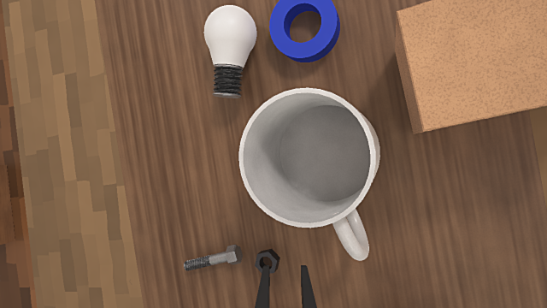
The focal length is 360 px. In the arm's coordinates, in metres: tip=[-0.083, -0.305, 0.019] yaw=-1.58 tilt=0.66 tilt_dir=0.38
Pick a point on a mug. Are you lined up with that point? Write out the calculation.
Mug: at (311, 163)
Where the gripper would land if it went straight down: (325, 221)
Offset right in the picture: about -0.026 m
Offset up in the picture: about 0.032 m
Picture right, in the arm's axes = (cos(yaw), sin(yaw)) = (cos(-1.58), sin(-1.58)) = (-0.009, -1.000)
Picture up, in the arm's axes = (-sin(yaw), cos(yaw)) = (1.000, -0.009)
Move = offset right * picture right + offset up * picture up = -0.026 * (-0.009, -1.000) + 0.032 * (1.000, -0.009) = (0.032, 0.026) m
Goal = tip + move = (-0.083, -0.305) + (0.032, 0.026) = (-0.051, -0.279) m
Distance to move = sqrt(0.032^2 + 0.026^2) = 0.041 m
Lined up (within 0.02 m)? 0.041 >= 0.02, so no
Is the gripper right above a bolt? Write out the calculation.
Bolt: at (216, 258)
Where the gripper would land if it went straight down: (325, 221)
Offset right in the picture: about -0.116 m
Offset up in the picture: about -0.057 m
Picture right, in the arm's axes = (cos(yaw), sin(yaw)) = (cos(-1.58), sin(-1.58)) = (-0.009, -1.000)
Picture up, in the arm's axes = (-sin(yaw), cos(yaw)) = (1.000, -0.009)
Move = offset right * picture right + offset up * picture up = -0.116 * (-0.009, -1.000) + (-0.057) * (1.000, -0.009) = (-0.056, 0.117) m
Goal = tip + move = (-0.083, -0.305) + (-0.056, 0.117) = (-0.139, -0.188) m
Distance to move = sqrt((-0.056)^2 + 0.117^2) = 0.130 m
Lined up (within 0.02 m)? 0.130 >= 0.02, so no
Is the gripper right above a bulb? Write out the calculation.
Bulb: at (229, 47)
Where the gripper would land if it went straight down: (325, 221)
Offset right in the picture: about -0.087 m
Offset up in the picture: about 0.129 m
Picture right, in the arm's axes = (cos(yaw), sin(yaw)) = (cos(-1.58), sin(-1.58)) = (-0.009, -1.000)
Picture up, in the arm's axes = (-sin(yaw), cos(yaw)) = (1.000, -0.009)
Move = offset right * picture right + offset up * picture up = -0.087 * (-0.009, -1.000) + 0.129 * (1.000, -0.009) = (0.130, 0.086) m
Goal = tip + move = (-0.083, -0.305) + (0.130, 0.086) = (0.047, -0.219) m
Distance to move = sqrt(0.130^2 + 0.086^2) = 0.156 m
Lined up (within 0.02 m)? 0.156 >= 0.02, so no
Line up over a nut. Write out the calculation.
Nut: at (271, 256)
Where the gripper would land if it went straight down: (325, 221)
Offset right in the picture: about -0.064 m
Offset up in the picture: about -0.052 m
Picture right, in the arm's axes = (cos(yaw), sin(yaw)) = (cos(-1.58), sin(-1.58)) = (-0.009, -1.000)
Picture up, in the arm's axes = (-sin(yaw), cos(yaw)) = (1.000, -0.009)
Move = offset right * picture right + offset up * picture up = -0.064 * (-0.009, -1.000) + (-0.052) * (1.000, -0.009) = (-0.051, 0.064) m
Goal = tip + move = (-0.083, -0.305) + (-0.051, 0.064) = (-0.134, -0.241) m
Distance to move = sqrt((-0.051)^2 + 0.064^2) = 0.082 m
Lined up to begin with (within 0.02 m)? 0.082 >= 0.02, so no
